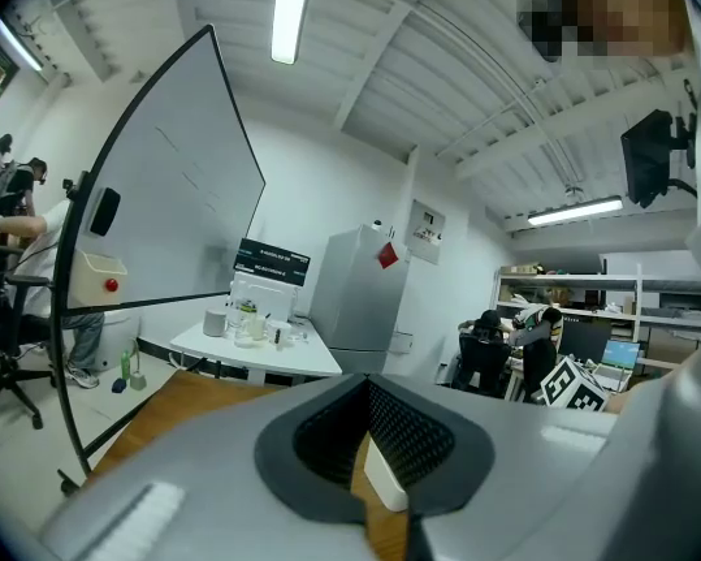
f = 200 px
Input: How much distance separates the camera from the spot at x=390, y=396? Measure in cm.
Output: 8 cm.
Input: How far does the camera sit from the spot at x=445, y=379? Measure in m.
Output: 2.28 m.
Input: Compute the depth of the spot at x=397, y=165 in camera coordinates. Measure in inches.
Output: 82 in.
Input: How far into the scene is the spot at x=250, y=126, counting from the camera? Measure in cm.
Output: 157 cm.
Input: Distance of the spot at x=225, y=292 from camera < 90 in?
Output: Yes.
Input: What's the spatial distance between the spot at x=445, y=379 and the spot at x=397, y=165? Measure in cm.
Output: 278 cm.
